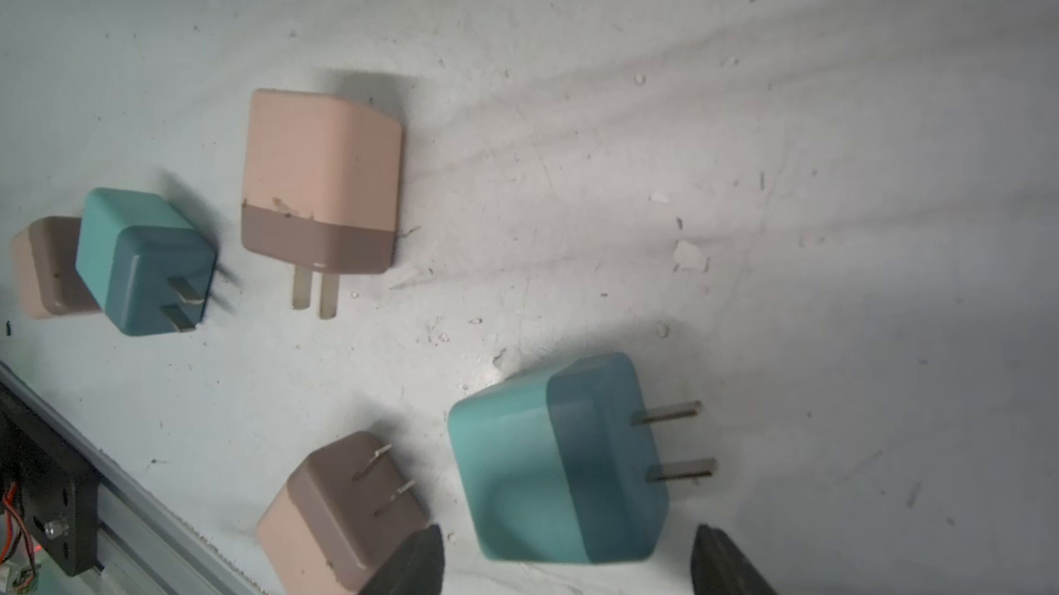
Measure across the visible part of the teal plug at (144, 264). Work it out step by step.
True size ~ 5.5 cm
Opposite edges: (132, 336), (156, 195)
Apparent size = sqrt((156 - 132)**2 + (336 - 195)**2) = 143 px
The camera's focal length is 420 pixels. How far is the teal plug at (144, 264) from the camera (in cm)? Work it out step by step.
Distance = focal length * true size / apparent size = 420 * 5.5 / 143 = 16.2 cm
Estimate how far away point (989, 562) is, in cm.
8.7
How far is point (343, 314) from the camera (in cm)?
15.0
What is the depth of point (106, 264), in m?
0.162
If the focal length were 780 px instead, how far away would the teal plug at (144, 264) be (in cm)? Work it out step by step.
Distance = focal length * true size / apparent size = 780 * 5.5 / 143 = 30.0 cm
